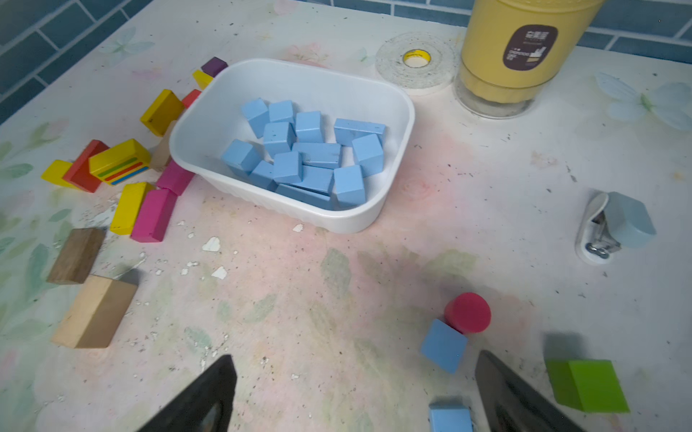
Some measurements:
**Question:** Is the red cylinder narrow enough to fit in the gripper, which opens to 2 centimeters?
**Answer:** No

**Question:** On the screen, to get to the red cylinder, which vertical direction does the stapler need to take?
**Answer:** Down

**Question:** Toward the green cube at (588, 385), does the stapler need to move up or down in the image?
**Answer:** Down

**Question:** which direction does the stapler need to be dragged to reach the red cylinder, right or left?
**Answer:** Left

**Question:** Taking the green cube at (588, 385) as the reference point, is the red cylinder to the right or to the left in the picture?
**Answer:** Left

